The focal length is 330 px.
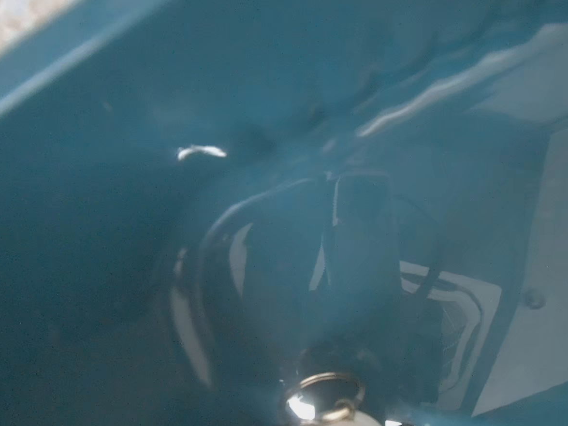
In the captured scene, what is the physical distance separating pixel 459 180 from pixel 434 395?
67mm

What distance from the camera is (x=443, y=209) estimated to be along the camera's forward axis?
9.1 centimetres

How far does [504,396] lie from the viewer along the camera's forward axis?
9.3 cm

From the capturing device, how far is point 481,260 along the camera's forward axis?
0.091 metres

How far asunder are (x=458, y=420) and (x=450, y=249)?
56mm

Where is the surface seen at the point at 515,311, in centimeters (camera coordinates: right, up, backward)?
(7.4, -2.9, -9.0)

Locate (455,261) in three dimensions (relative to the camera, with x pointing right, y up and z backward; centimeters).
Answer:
(5.3, -1.4, -9.3)

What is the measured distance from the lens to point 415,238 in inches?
3.72

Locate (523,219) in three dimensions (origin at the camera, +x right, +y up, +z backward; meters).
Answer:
(0.072, -0.002, -0.087)

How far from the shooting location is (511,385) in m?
0.092

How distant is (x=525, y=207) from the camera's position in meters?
0.086

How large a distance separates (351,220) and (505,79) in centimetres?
5.5

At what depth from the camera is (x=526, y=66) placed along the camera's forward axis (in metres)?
0.081

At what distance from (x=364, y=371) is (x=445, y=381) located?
0.090 feet

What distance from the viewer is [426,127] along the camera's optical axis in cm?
8.7

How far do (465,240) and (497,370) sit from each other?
0.043m

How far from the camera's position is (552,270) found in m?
0.086
